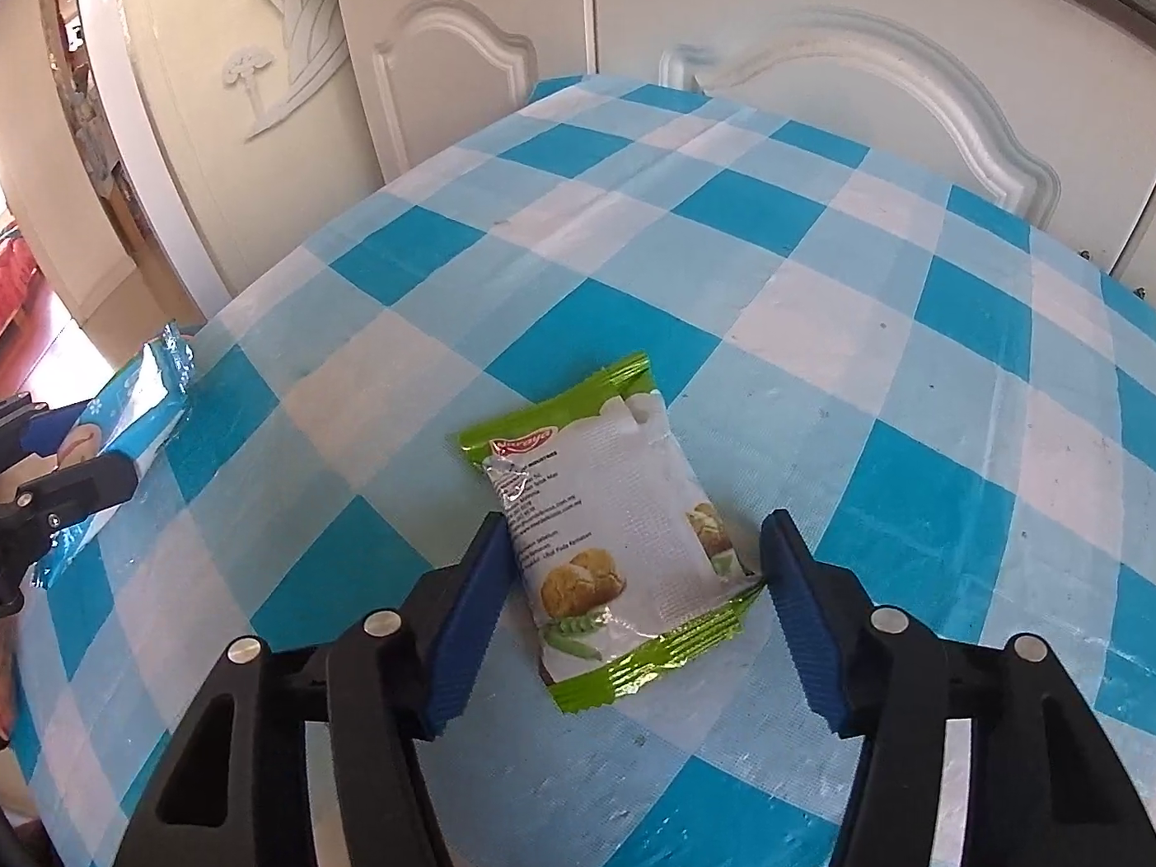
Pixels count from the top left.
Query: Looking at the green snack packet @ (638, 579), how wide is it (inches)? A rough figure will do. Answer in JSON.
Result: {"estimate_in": 2}
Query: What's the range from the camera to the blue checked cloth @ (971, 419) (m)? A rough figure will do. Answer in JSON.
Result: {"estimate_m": 0.15}
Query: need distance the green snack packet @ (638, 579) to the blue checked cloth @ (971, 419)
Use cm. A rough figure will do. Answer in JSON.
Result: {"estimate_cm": 13}
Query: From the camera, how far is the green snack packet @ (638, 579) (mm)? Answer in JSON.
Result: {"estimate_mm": 102}
